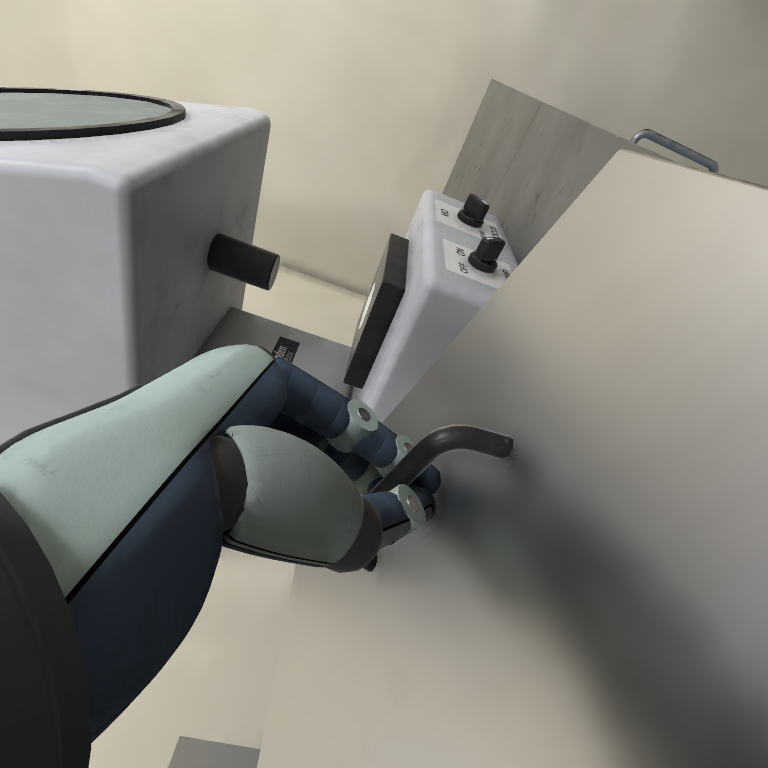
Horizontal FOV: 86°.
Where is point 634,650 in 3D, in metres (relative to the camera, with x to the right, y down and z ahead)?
(0.046, 0.049, 0.075)

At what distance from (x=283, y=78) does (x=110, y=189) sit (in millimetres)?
980

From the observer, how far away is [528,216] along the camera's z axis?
18.12 inches

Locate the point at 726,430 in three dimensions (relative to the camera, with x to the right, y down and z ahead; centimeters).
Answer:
(6.6, 0.9, 7.9)

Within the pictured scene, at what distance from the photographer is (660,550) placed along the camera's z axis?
0.079 meters

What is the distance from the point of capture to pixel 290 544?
0.083m

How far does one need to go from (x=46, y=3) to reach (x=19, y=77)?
0.668 ft

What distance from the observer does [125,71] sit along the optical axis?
1.035 meters

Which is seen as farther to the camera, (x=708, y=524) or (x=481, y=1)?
(x=481, y=1)

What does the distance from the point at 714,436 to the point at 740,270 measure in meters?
0.040

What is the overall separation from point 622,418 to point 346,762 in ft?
0.436

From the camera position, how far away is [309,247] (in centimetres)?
128.7

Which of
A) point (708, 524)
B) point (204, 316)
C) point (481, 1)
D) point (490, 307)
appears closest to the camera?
point (708, 524)

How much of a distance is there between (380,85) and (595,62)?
502 millimetres

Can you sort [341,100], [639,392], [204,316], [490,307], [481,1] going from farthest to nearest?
[341,100] → [481,1] → [204,316] → [490,307] → [639,392]

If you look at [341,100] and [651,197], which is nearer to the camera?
[651,197]

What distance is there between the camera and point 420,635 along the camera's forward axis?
0.414 ft

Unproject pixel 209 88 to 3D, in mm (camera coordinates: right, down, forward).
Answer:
(-441, -747, 1044)

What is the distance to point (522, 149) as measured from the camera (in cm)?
55.7

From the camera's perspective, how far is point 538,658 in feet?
0.296

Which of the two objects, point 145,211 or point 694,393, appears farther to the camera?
point 145,211

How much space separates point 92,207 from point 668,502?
351mm

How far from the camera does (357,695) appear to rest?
13.9 cm
